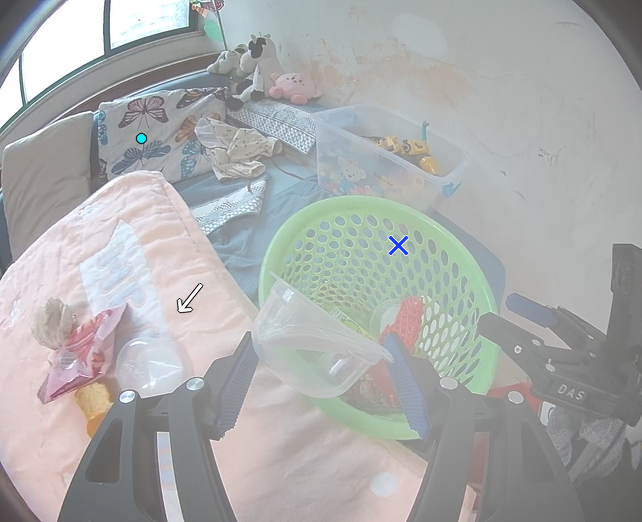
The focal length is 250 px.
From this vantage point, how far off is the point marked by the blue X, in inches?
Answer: 13.2 inches
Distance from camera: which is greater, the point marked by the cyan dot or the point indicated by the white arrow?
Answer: the point marked by the cyan dot
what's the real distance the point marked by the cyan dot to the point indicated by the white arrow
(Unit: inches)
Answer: 36.0 inches
